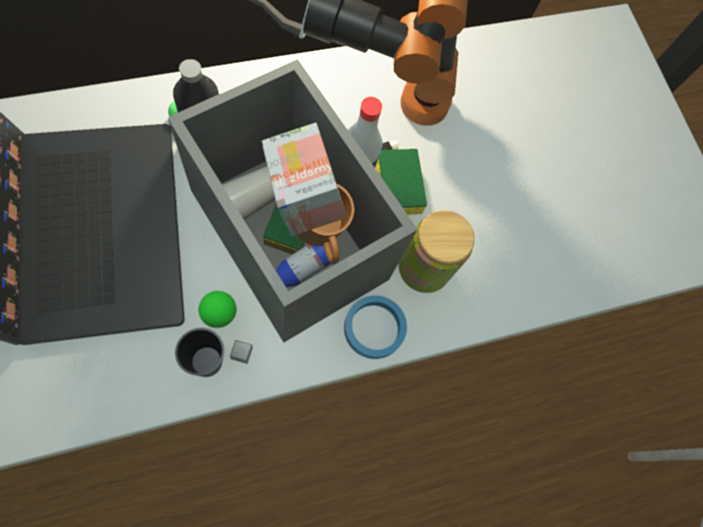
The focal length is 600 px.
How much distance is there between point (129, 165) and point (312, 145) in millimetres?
373

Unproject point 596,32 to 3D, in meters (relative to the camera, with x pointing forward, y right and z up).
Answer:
(1.206, 0.491, 0.463)

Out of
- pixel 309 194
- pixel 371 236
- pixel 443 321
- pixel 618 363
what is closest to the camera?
pixel 309 194

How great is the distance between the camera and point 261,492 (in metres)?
1.718

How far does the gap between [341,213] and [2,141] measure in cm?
54.9

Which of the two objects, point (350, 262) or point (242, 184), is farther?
point (242, 184)

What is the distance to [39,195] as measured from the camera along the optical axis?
953 mm

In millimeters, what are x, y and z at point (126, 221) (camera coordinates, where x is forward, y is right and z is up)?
(956, -359, 66)

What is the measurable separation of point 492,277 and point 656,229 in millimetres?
326

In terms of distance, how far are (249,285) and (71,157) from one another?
36.2 cm

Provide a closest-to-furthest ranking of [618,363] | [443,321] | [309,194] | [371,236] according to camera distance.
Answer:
[309,194], [371,236], [443,321], [618,363]

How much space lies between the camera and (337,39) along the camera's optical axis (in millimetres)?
884

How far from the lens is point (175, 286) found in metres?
0.931

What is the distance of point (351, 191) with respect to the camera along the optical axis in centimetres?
88.2

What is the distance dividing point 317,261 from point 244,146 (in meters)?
0.215

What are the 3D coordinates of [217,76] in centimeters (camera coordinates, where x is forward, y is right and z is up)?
(107.6, -24.0, 33.4)

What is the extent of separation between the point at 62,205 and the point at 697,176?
111.7cm

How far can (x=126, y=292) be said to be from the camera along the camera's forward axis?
919 mm

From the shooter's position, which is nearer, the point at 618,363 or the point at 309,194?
the point at 309,194

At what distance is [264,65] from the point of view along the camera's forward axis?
1.094 meters

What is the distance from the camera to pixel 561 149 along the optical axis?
110.5 cm

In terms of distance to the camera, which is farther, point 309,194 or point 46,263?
point 46,263

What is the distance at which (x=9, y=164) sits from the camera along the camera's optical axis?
36.42 inches
